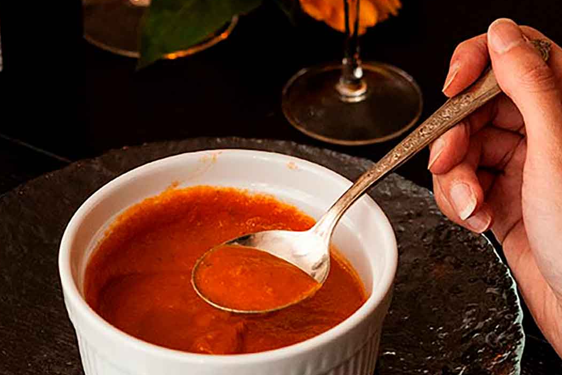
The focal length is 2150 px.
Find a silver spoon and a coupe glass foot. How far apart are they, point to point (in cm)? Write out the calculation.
Silver spoon: at (321, 232), depth ~ 82.8 cm
Coupe glass foot: at (354, 116), depth ~ 98.4 cm
Difference across the image ~ 4.3 cm
Depth difference = 98.4 - 82.8 = 15.6 cm
Straight-line distance = sqrt(difference across the image**2 + depth difference**2) = sqrt(4.3**2 + 15.6**2) = 16.2 cm
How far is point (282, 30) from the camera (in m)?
1.044
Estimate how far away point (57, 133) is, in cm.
96.9
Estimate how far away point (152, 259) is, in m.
0.828
